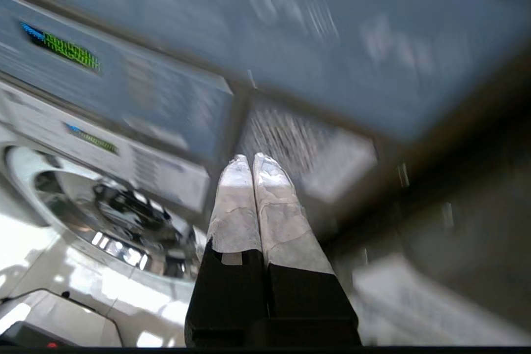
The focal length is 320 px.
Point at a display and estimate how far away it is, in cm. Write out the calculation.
Pixel: (69, 50)
Edges: (23, 30), (98, 64)
Size in the image = √((98 − 23)² + (64 − 30)²) = 82 px
True size ≈ 6.9 cm
Distance = focal length × true size / size in the image = 320 × 6.9 / 82 = 26.9 cm
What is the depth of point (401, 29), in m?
0.159
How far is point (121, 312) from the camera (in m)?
1.142
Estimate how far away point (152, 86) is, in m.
0.260
